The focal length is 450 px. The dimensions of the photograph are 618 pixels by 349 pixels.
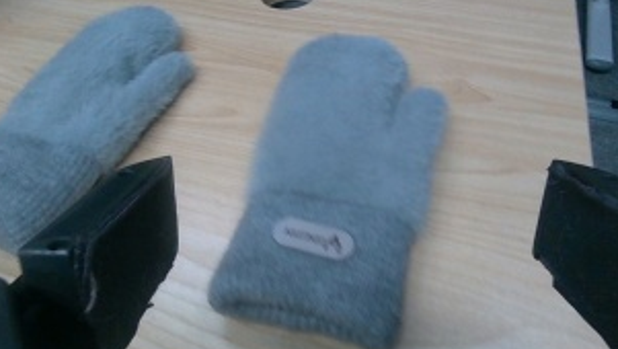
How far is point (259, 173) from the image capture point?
23.7 cm

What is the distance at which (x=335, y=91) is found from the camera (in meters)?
0.269

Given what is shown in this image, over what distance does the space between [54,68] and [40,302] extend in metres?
0.286

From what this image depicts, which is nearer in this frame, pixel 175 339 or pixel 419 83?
pixel 175 339

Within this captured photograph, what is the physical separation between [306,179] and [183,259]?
7.6 cm

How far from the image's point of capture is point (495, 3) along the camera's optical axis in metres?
0.393

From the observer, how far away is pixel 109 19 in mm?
341

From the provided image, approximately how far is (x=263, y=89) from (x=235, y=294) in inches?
6.91

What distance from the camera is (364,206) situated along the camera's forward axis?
0.218 m

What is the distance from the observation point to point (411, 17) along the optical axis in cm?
38.1

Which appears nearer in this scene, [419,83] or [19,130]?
[19,130]

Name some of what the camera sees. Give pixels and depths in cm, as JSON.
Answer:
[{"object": "labelled mitten", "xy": [337, 183], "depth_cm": 22.6}, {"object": "small oval label", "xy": [313, 241], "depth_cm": 20.1}]

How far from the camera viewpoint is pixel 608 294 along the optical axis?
0.074 m

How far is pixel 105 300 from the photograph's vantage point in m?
0.065

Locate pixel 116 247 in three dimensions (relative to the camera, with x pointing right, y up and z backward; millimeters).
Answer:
(-28, -11, -66)

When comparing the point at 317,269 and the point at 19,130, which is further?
the point at 19,130

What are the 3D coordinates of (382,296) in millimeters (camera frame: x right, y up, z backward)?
(31, -51, -188)

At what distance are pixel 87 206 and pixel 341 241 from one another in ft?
0.467
